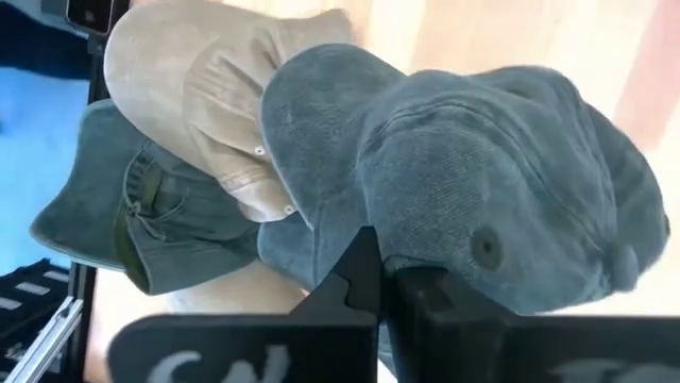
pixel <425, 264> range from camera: 0.086 m
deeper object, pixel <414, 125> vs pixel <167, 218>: pixel <167, 218>
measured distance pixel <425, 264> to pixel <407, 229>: 0.010 m
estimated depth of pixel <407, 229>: 0.090 m
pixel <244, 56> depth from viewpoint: 0.284 m
